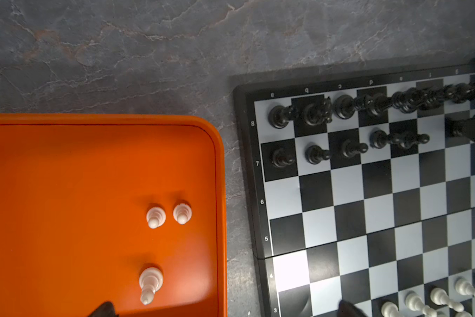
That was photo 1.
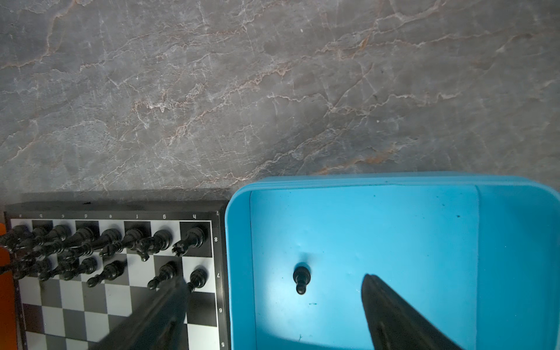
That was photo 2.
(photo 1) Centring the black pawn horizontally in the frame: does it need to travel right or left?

Left.

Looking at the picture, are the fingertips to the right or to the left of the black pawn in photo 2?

Right.

